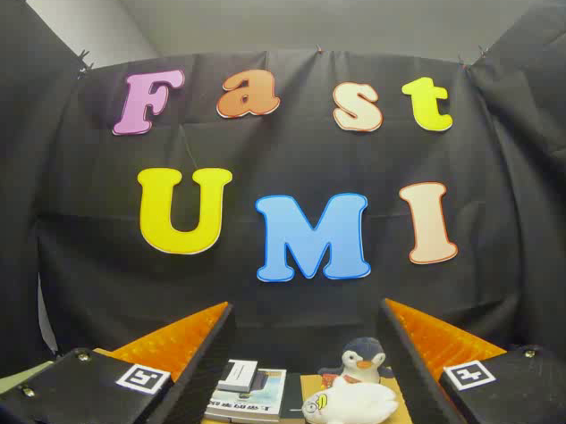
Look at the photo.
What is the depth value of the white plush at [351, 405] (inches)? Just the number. 17.3
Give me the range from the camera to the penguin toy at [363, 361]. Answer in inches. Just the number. 21.6
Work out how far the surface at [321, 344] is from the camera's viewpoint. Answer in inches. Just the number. 32.5
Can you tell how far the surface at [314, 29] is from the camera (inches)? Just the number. 85.3
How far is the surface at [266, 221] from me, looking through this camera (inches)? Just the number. 36.0
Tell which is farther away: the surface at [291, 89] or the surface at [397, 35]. surface at [397, 35]
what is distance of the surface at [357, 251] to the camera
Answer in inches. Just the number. 34.4
